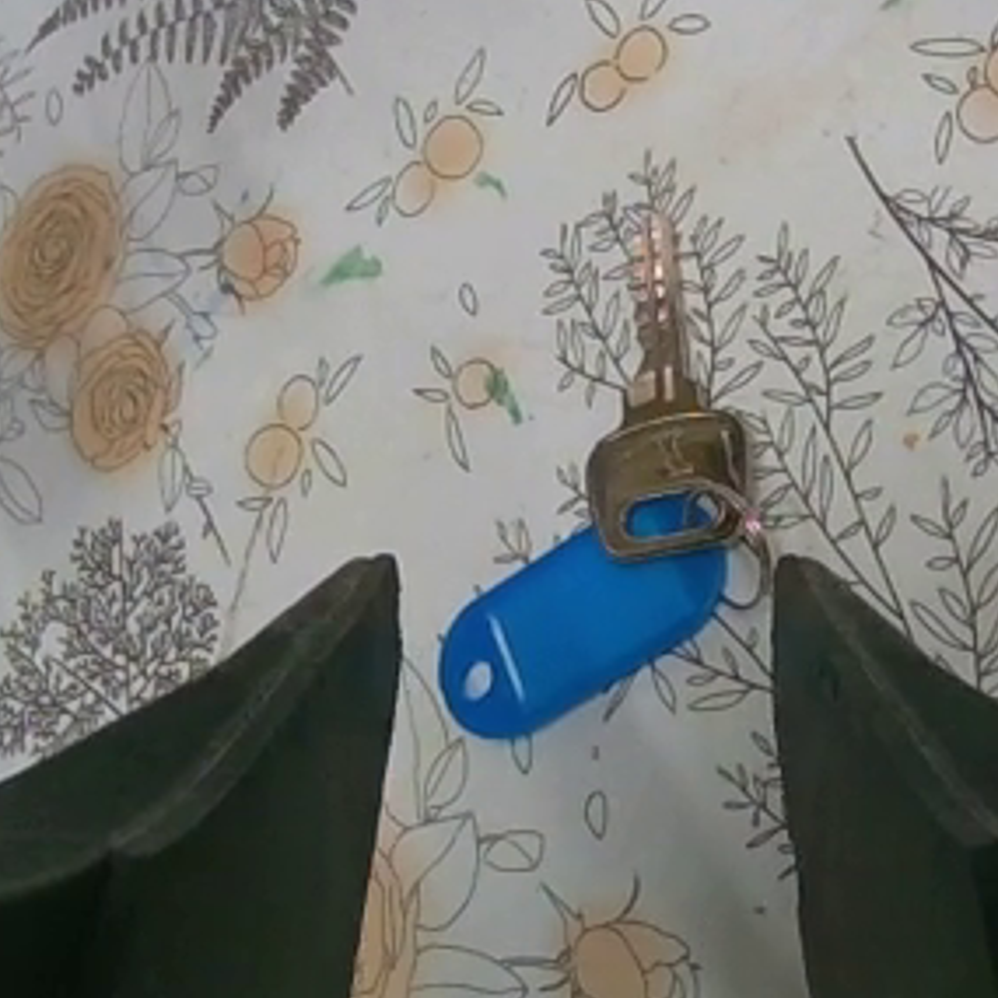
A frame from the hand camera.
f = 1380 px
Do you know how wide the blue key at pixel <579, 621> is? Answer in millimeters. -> About 21 millimeters.
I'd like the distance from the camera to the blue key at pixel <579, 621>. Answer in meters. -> That's 0.195 meters.
